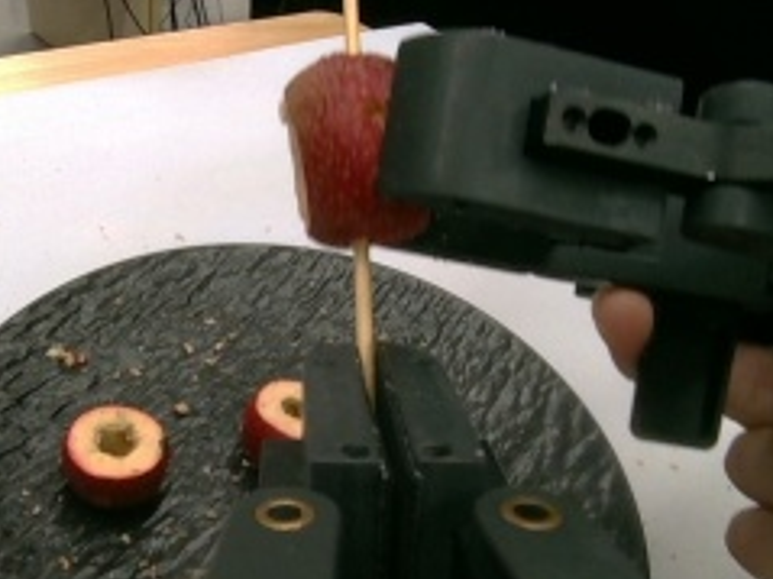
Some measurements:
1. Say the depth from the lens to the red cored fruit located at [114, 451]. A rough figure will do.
Approximately 0.20 meters.
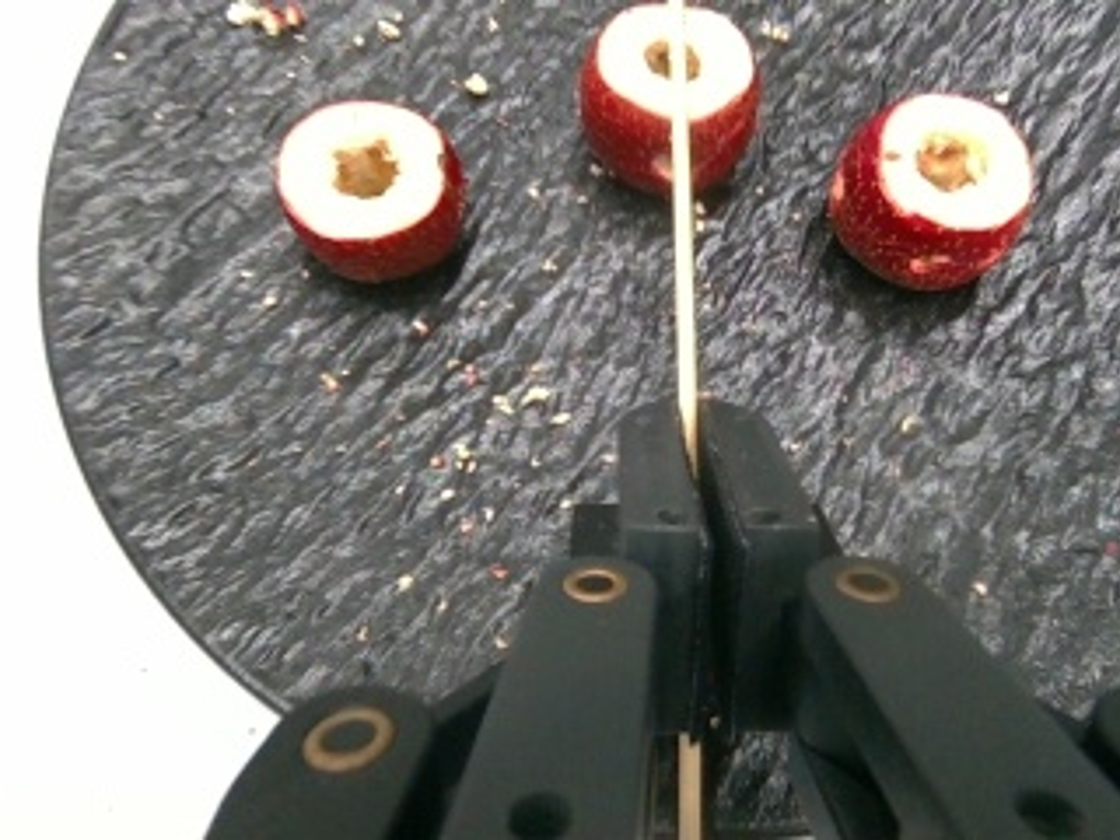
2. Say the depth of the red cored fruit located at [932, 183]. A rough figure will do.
Approximately 0.12 meters.
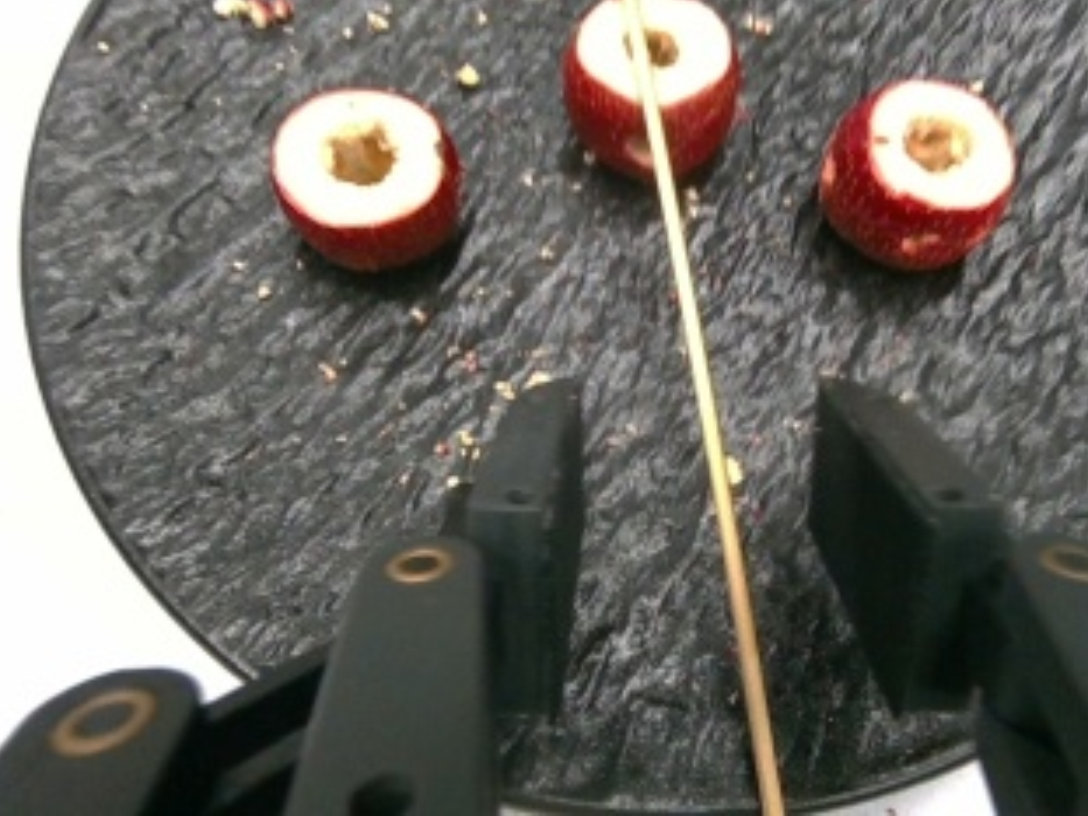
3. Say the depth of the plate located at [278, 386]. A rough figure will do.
Approximately 0.12 meters.
